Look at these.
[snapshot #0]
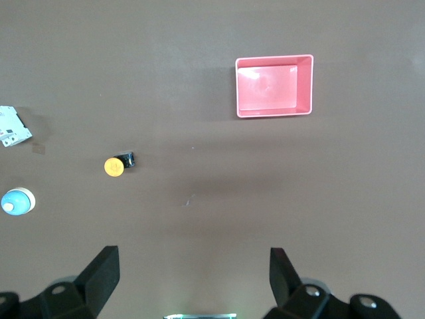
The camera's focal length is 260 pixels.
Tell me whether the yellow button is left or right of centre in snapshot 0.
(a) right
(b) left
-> b
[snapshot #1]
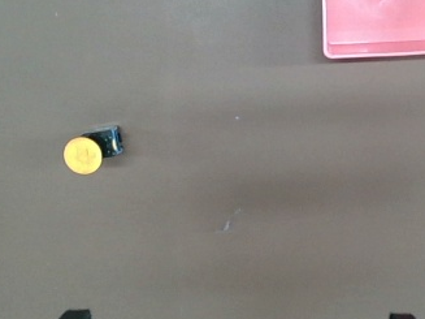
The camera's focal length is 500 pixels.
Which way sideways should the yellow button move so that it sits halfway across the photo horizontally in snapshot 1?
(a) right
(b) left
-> a
